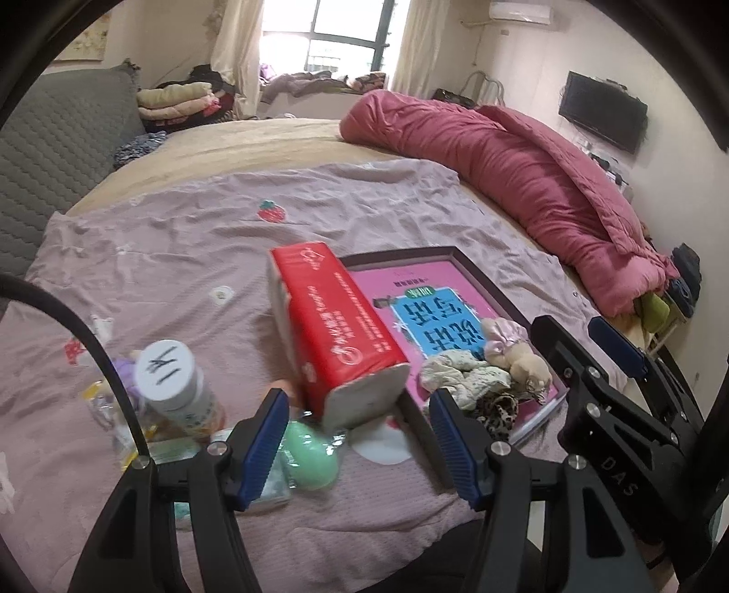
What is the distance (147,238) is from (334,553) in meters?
0.559

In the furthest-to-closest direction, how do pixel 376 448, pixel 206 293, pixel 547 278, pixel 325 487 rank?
pixel 547 278 → pixel 206 293 → pixel 376 448 → pixel 325 487

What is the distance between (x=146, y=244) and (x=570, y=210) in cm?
94.8

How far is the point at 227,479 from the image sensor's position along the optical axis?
64 mm

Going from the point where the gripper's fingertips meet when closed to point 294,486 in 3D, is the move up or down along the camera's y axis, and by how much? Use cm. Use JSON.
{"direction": "down", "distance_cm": 10.2}

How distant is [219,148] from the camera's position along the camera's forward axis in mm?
818

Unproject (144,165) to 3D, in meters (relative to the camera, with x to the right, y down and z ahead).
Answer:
(-0.818, -0.577, 0.697)

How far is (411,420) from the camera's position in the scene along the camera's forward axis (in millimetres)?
251

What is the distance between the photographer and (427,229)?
0.526 metres

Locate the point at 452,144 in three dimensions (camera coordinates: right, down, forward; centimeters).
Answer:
(31.9, -60.7, 80.4)

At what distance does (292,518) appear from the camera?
0.181 metres

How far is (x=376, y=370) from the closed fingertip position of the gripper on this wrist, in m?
0.070

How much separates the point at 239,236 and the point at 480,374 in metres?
0.415

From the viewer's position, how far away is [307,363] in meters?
0.213

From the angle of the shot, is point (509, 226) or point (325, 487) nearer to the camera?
point (325, 487)

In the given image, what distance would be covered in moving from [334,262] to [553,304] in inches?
16.36

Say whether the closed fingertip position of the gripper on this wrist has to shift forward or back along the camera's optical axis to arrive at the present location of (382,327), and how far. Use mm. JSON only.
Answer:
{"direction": "forward", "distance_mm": 100}

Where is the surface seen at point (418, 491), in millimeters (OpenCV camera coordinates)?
(52, 155, 213)

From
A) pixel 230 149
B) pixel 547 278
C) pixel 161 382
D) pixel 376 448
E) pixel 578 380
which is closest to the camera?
pixel 578 380

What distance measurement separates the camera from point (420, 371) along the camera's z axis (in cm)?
28.8

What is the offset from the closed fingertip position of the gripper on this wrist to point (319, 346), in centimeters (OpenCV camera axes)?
(-3.1, -1.4, 7.6)

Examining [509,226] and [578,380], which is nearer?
[578,380]

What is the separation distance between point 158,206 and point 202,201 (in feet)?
0.365

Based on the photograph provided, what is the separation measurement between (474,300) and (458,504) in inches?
11.53

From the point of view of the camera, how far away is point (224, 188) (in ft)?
1.713

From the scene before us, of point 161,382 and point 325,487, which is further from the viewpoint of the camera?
point 325,487

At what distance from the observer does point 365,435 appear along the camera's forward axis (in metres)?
0.244
